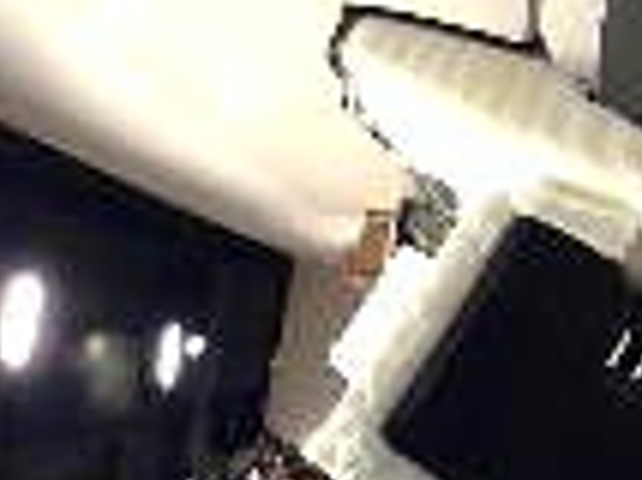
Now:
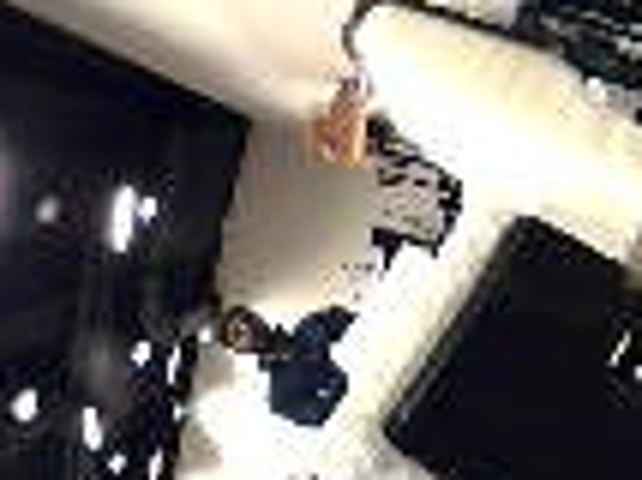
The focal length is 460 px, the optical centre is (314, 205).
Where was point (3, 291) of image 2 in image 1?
[51, 422]
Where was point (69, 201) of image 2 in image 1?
[117, 337]
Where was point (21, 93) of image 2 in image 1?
[71, 235]
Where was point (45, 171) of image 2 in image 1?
[93, 309]
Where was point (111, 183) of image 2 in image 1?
[158, 322]
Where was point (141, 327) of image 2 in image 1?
[187, 464]
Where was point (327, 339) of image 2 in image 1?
hidden
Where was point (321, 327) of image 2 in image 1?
hidden
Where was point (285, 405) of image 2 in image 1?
out of view
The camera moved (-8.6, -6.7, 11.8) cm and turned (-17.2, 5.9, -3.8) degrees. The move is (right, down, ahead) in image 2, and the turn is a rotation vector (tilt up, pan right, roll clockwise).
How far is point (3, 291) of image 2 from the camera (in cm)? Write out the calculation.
Same point in image 1: (51, 422)
Lens distortion: too large to triangulate
Depth: about 321.6 cm
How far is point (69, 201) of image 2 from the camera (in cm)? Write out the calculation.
Same point in image 1: (117, 337)
Lens distortion: too large to triangulate
Depth: about 379.5 cm
